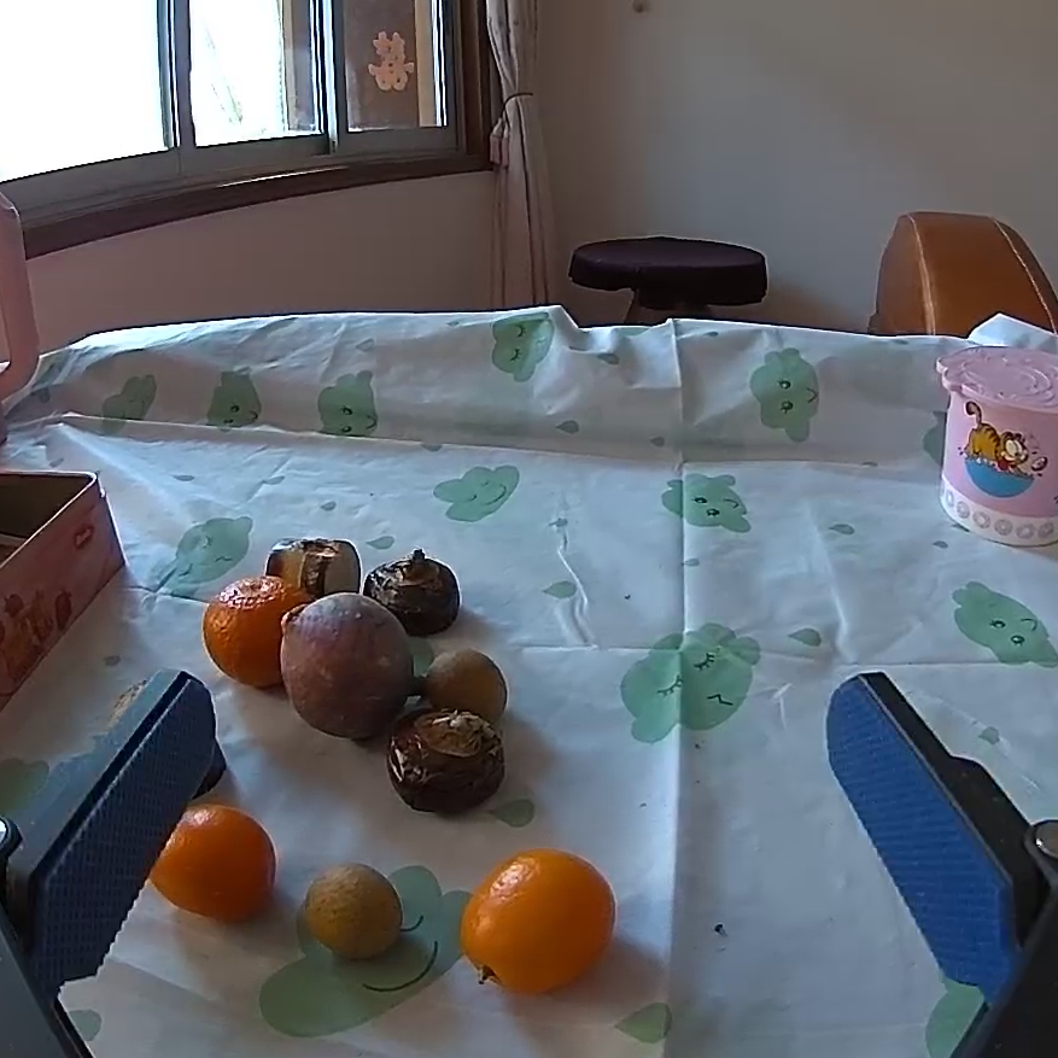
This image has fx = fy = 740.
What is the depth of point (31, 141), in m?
1.122
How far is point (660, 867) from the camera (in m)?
0.185
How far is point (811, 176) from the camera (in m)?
2.192
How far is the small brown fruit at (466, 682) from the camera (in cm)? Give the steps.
Actual size ≈ 2.8 cm
Edges: (428, 672), (507, 693)
Apparent size = sqrt((507 - 428)^2 + (693 - 672)^2) = 82 px
Distance from the camera = focal length * actual size / apparent size = 740 * 2.8 / 82 = 25.3 cm
